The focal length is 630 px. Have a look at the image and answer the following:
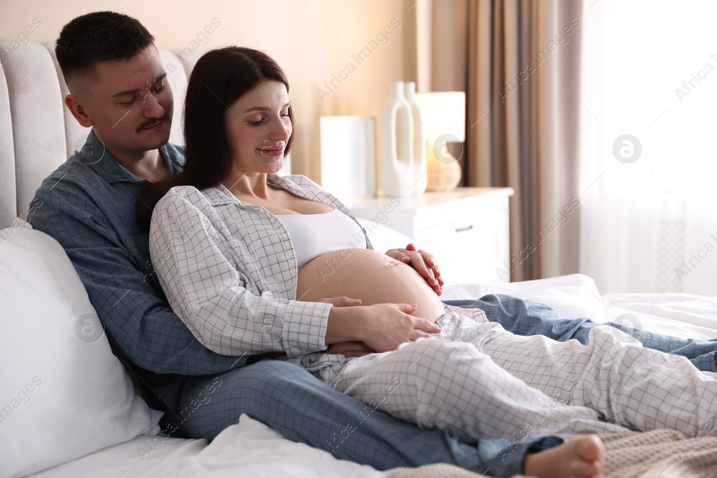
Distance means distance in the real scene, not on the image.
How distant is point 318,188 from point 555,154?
5.75 feet

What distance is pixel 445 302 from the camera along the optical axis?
1590 millimetres

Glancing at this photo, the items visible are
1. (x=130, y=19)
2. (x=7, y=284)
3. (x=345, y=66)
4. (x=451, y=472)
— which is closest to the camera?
(x=451, y=472)

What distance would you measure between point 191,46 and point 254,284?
3.98 ft

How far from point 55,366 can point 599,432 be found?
87cm

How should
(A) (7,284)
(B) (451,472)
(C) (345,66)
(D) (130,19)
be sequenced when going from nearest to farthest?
(B) (451,472)
(A) (7,284)
(D) (130,19)
(C) (345,66)

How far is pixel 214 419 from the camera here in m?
1.13

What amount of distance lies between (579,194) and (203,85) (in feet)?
7.26

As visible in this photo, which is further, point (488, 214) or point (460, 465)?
point (488, 214)

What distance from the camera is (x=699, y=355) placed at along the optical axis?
118 cm

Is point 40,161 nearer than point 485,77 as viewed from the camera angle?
Yes

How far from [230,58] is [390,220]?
3.79 ft

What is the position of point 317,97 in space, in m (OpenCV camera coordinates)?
(-0.18, -0.62, 2.76)

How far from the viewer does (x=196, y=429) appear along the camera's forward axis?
46.3 inches

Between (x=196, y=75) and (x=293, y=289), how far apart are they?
53 centimetres

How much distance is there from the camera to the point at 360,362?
115cm

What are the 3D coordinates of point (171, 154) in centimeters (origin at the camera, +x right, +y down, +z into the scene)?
(-48, -22, 164)

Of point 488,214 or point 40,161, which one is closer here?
point 40,161

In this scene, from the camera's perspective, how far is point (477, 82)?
3.25 meters

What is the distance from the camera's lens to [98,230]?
127 centimetres

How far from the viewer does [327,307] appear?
3.89 ft

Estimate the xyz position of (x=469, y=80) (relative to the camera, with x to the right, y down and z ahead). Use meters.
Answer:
(0.58, -0.83, 3.31)

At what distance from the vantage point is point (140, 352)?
119 cm
